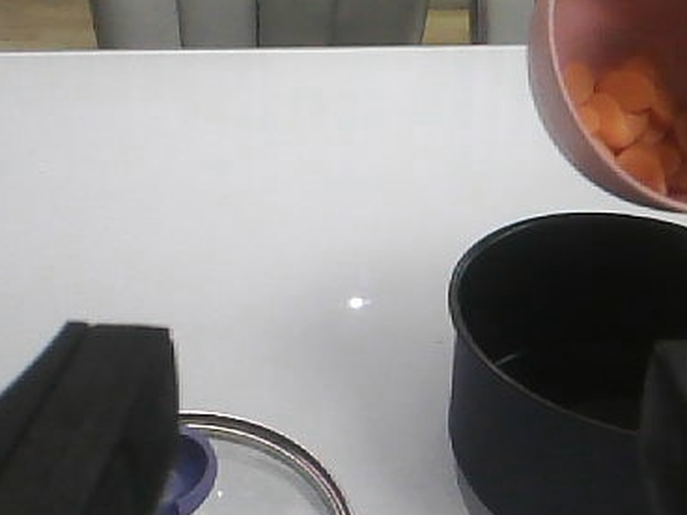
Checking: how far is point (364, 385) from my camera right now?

About 49.3 cm.

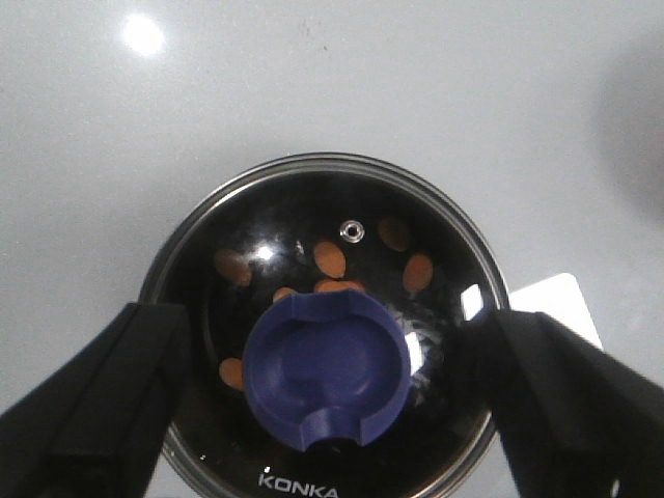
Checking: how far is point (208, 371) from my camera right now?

About 29.3 cm.

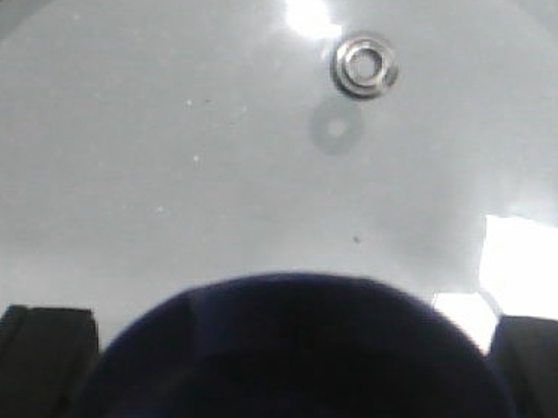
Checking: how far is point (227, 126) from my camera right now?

About 14.2 cm.

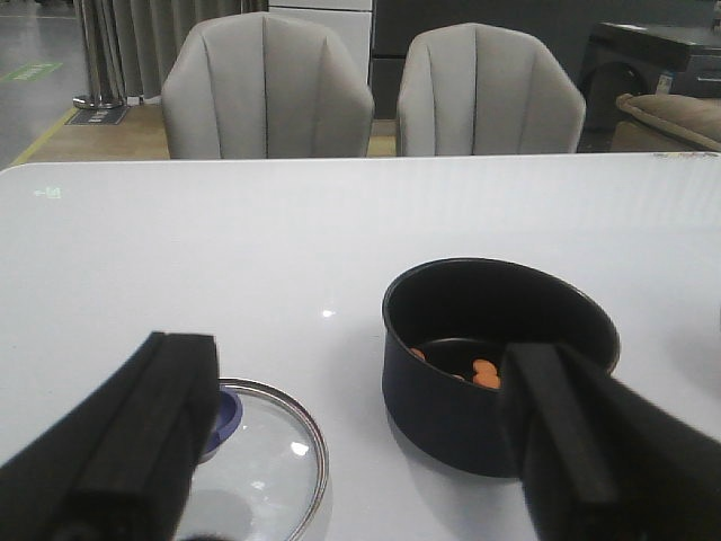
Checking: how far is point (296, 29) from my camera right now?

About 131.7 cm.

